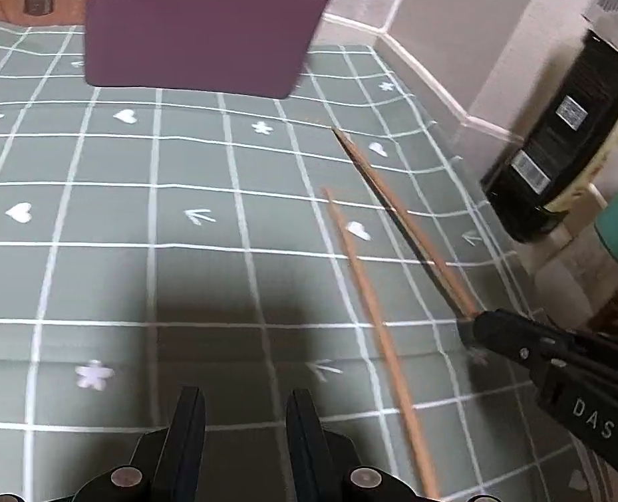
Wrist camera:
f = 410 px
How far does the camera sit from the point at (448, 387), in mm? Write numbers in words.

One hundred ninety-eight millimetres

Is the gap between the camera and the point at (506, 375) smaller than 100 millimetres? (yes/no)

No

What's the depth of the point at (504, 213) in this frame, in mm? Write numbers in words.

Three hundred thirty-six millimetres

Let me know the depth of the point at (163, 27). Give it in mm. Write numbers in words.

Two hundred fifty-eight millimetres

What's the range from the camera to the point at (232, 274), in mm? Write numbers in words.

One hundred ninety-eight millimetres

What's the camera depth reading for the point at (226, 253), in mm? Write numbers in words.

Two hundred six millimetres

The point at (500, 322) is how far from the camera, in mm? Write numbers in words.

One hundred eighty-nine millimetres

